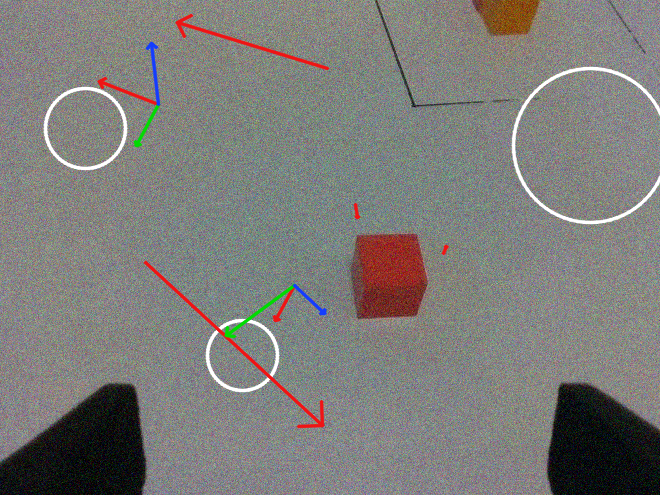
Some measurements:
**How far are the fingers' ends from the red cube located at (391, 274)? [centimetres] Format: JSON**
{"answer_cm": 22.7}

